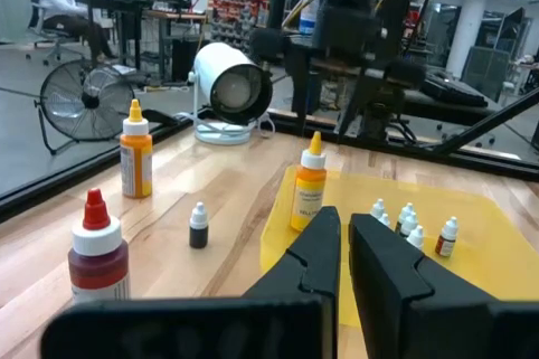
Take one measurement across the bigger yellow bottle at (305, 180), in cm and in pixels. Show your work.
Physical span ≈ 3.4 cm
Edge pixels: (295, 179), (324, 183)
Apparent span = sqrt((324 - 295)^2 + (183 - 179)^2) = 29 px
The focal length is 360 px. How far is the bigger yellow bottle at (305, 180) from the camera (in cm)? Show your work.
Depth = focal length * physical span / apparent span = 360 * 3.4 / 29 = 42.2 cm
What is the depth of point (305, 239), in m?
0.079
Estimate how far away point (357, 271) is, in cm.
9.1
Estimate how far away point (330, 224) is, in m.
0.093
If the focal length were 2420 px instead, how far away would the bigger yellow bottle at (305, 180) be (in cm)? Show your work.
Depth = focal length * physical span / apparent span = 2420 * 3.4 / 29 = 283.7 cm
